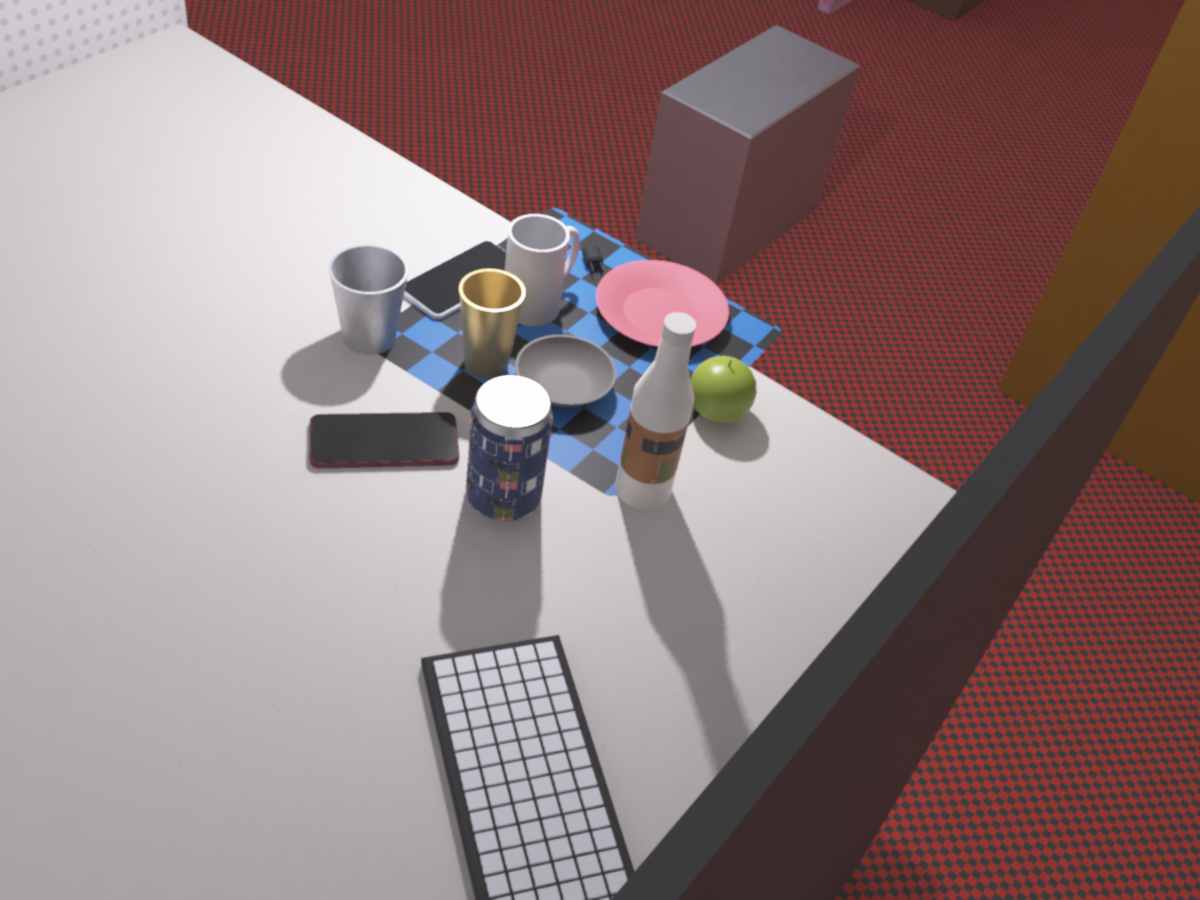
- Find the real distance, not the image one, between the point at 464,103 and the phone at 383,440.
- 2.11 m
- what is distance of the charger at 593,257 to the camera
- 1.58 m
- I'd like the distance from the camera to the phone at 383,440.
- 1.34 m
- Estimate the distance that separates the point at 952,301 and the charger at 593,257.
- 1.59 m
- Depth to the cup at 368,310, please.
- 1.38 m
